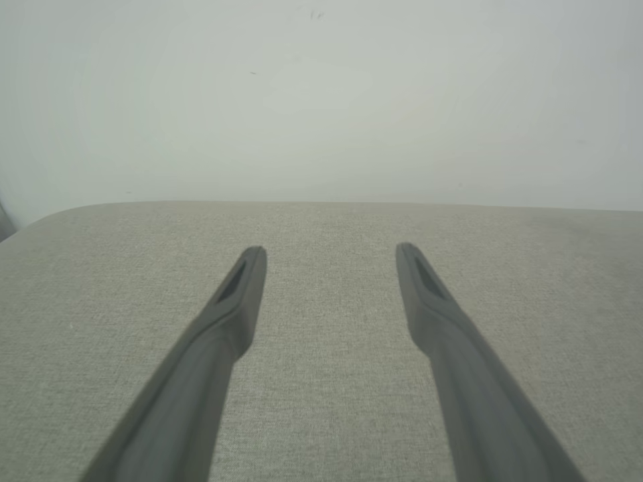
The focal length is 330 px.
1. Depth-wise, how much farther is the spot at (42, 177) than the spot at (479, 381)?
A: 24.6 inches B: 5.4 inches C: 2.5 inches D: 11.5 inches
A: 24.6 inches
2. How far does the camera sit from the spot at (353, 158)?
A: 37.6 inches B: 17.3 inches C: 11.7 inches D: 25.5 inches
D: 25.5 inches
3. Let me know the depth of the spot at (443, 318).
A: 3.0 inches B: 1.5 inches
A: 3.0 inches
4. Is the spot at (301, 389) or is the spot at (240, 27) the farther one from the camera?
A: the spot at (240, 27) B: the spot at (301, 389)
A: the spot at (240, 27)
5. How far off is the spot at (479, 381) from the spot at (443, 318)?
0.6 inches
